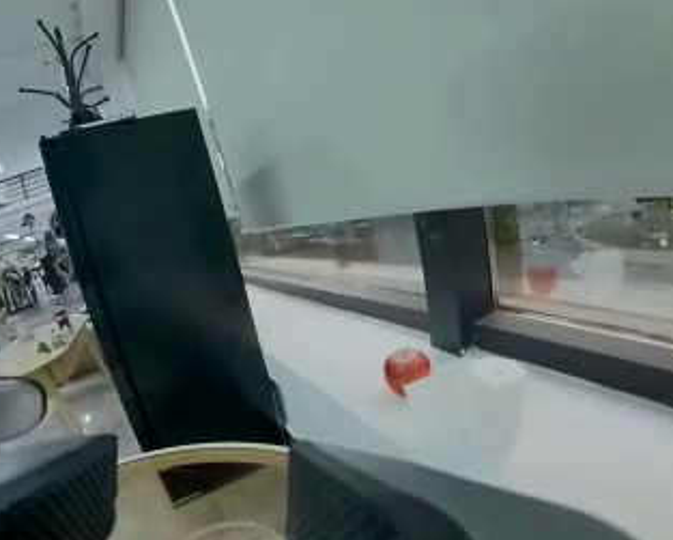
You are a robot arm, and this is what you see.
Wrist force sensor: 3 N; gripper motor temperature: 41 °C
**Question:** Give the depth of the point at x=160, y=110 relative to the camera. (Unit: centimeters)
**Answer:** 182.0

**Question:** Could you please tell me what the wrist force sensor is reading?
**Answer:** The wrist force sensor is reading 3 N.

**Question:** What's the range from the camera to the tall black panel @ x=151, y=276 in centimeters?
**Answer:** 67.5

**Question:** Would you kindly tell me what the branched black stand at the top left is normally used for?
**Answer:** It looks like a coat rack, which is normally used for hanging coats and hats.

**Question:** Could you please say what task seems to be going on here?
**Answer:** The gripper may be about to approach the items on the white ledge by the window, though the exact task isn't clear.

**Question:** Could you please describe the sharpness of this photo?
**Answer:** Rather soft and slightly blurry.

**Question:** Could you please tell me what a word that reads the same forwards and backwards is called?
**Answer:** A palindrome.

